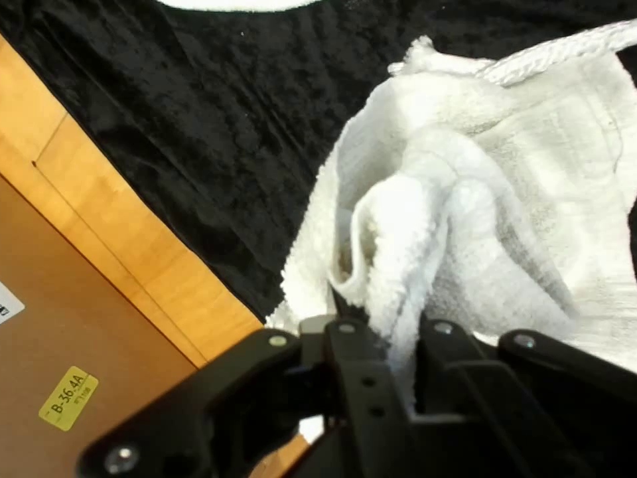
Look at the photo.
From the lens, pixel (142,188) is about 38.1 centimetres away.
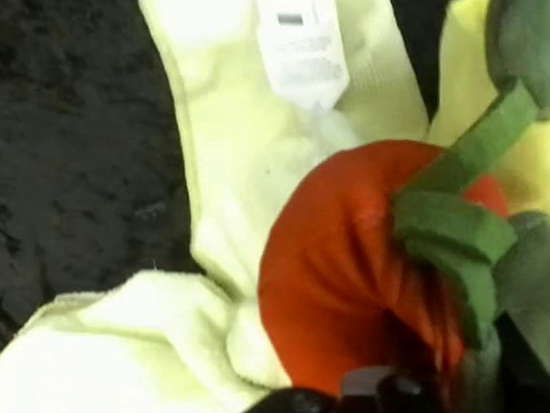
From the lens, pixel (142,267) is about 32.9 centimetres away.
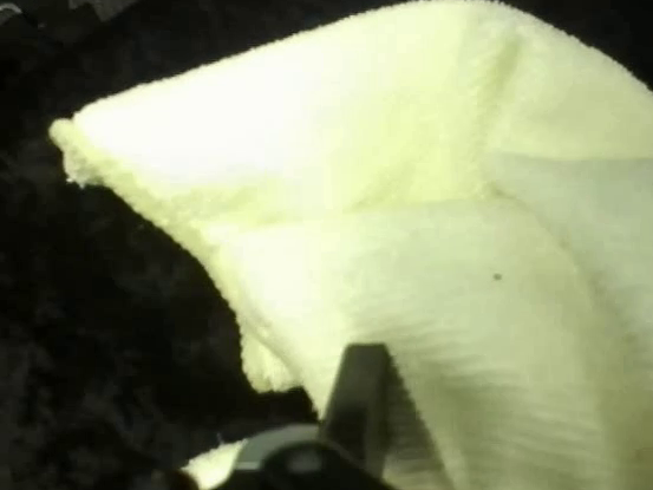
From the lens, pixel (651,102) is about 17.0 centimetres away.
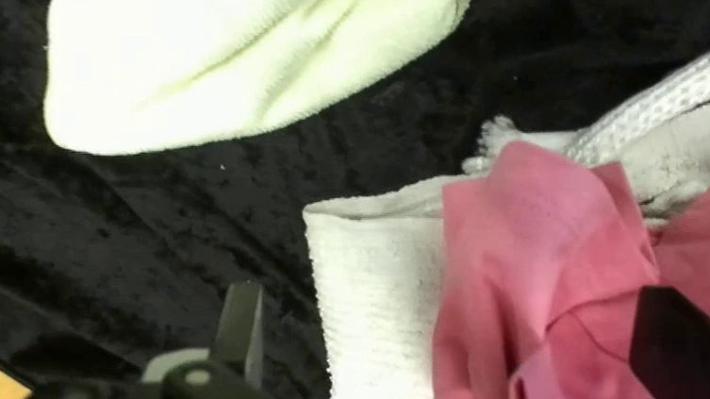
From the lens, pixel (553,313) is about 21.2 centimetres away.
